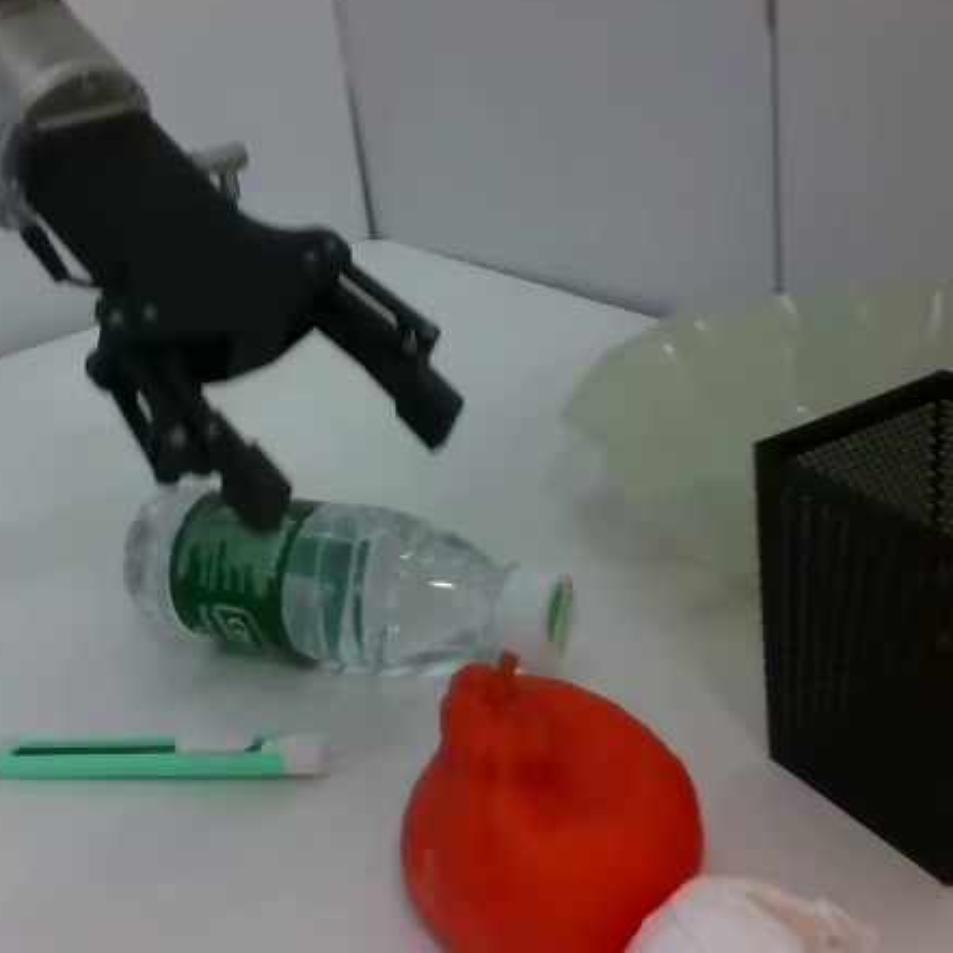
- how long is the bottle @ 355,586 actually, not in the image
Use m. Leave out the unit.
= 0.176
- Let's figure out how wide the bottle @ 355,586 is. Use m. Leave out the unit.
= 0.062
